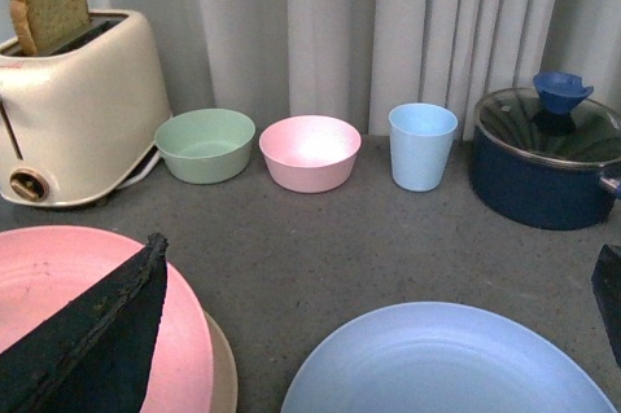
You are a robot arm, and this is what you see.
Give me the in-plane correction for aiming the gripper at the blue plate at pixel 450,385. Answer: 0.076 m right and 0.267 m down
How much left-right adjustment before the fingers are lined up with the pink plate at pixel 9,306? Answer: 0.247 m left
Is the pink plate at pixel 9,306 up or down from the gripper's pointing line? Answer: down
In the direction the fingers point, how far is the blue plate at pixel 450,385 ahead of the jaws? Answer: approximately 0.158 m
